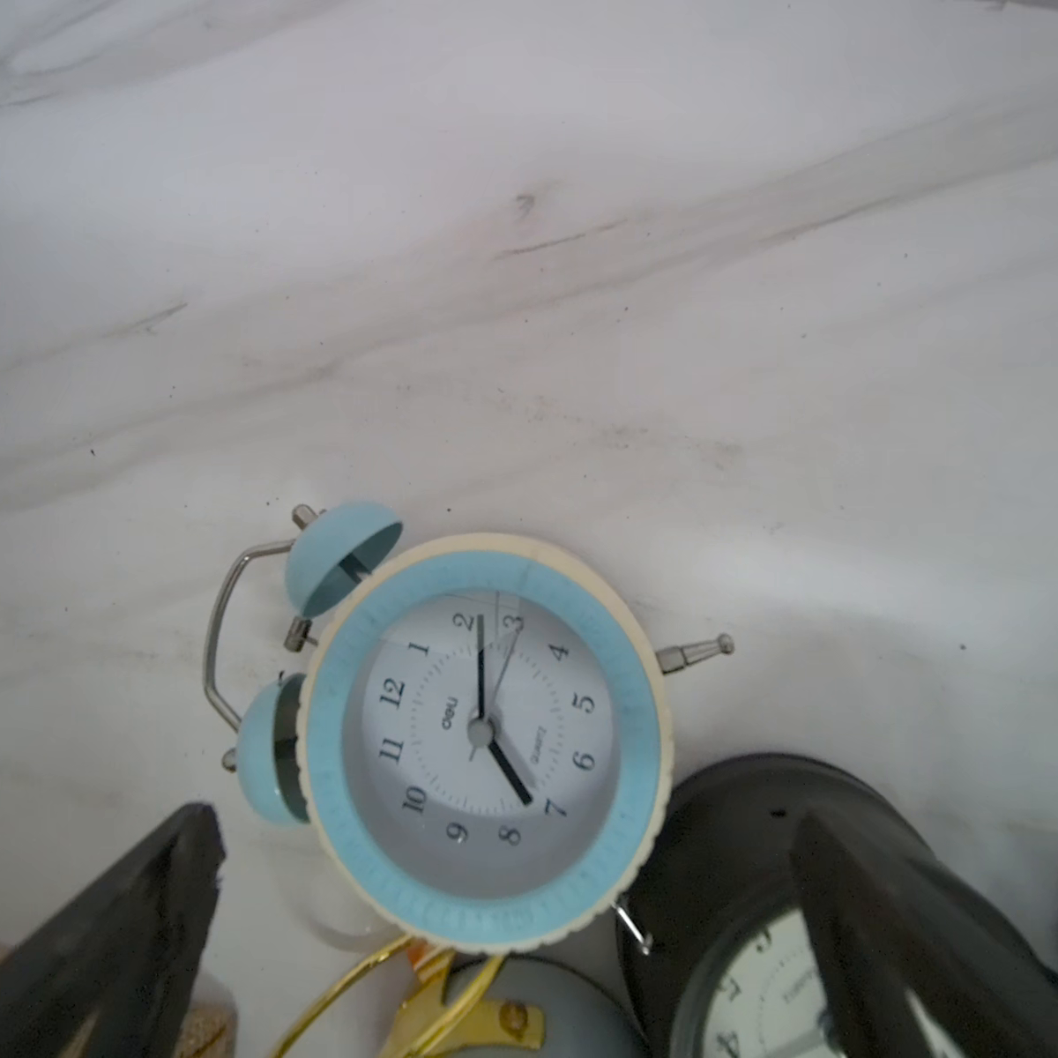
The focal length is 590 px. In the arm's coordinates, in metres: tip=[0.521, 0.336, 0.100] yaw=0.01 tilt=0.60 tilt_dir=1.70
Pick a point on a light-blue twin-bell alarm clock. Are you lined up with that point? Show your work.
Light-blue twin-bell alarm clock: pixel (483, 733)
Going straight down, the gripper lands at: (518, 790)
Offset right in the image ~ -0.007 m
Offset up in the image ~ 0.011 m
Image right, in the arm's axes = (cos(yaw), sin(yaw)) = (cos(0.01), sin(0.01)) = (1.000, 0.010)
Image up, in the arm's axes = (-sin(yaw), cos(yaw)) = (-0.010, 1.000)
Move = offset right * image right + offset up * image up = -0.007 * (1.000, 0.010) + 0.011 * (-0.010, 1.000) = (-0.007, 0.011) m
Target = tip + move = (0.521, 0.336) + (-0.007, 0.011) = (0.514, 0.347) m
Length of the move = sqrt((-0.007)**2 + 0.011**2) = 0.013 m
Lined up (within 0.02 m)? 0.013 < 0.02, so yes
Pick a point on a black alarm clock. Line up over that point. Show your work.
Black alarm clock: pixel (739, 853)
Going straight down, the gripper lands at: (518, 790)
Offset right in the image ~ 0.049 m
Offset up in the image ~ -0.015 m
Image right, in the arm's axes = (cos(yaw), sin(yaw)) = (cos(0.01), sin(0.01)) = (1.000, 0.010)
Image up, in the arm's axes = (-sin(yaw), cos(yaw)) = (-0.010, 1.000)
Move = offset right * image right + offset up * image up = 0.049 * (1.000, 0.010) + (-0.015) * (-0.010, 1.000) = (0.049, -0.015) m
Target = tip + move = (0.521, 0.336) + (0.049, -0.015) = (0.570, 0.321) m
Length of the move = sqrt(0.049**2 + (-0.015)**2) = 0.051 m
Lined up before moving (within 0.02 m)? 0.051 >= 0.02, so no
